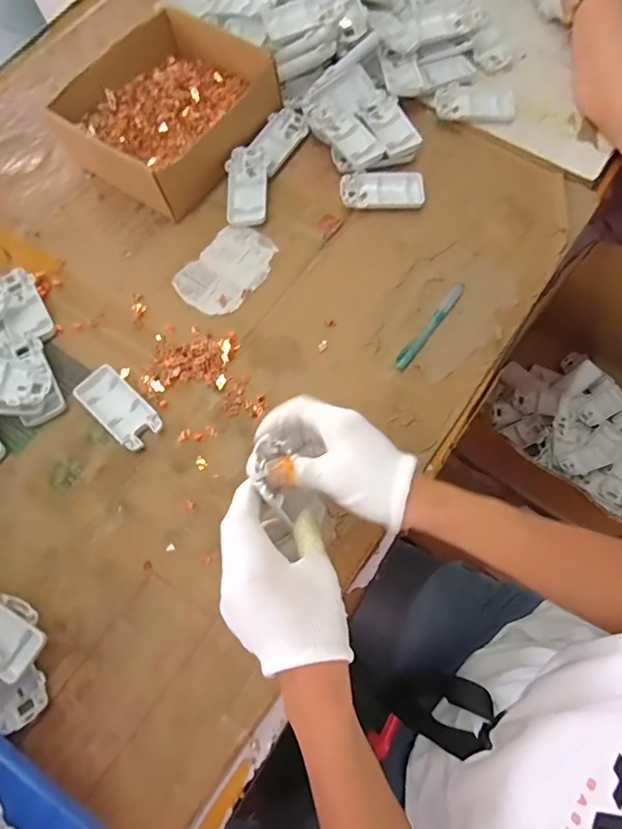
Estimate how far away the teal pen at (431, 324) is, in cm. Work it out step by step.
Opposite edges: (464, 285), (396, 368)
True size across the view ≈ 11.5 cm
Size in pixels = √((464 - 396)² + (368 - 285)²) = 107 px
Focal length ≈ 500 px
Distance from the camera = focal length · true size / size in pixels = 500 · 11.5 / 107 = 53.7 cm
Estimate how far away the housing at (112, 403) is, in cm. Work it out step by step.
Opposite edges: (79, 383), (143, 448)
True size across the view ≈ 9.3 cm
Size in pixels = √((143 - 79)² + (448 - 383)²) = 91 px
Distance from the camera = focal length · true size / size in pixels = 500 · 9.3 / 91 = 51.1 cm
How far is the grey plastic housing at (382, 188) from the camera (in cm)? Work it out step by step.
Opposite edges: (339, 191), (424, 189)
True size across the view ≈ 9.9 cm
Size in pixels = √((424 - 339)² + (191 - 189)²) = 85 px
Distance from the camera = focal length · true size / size in pixels = 500 · 9.9 / 85 = 58.2 cm
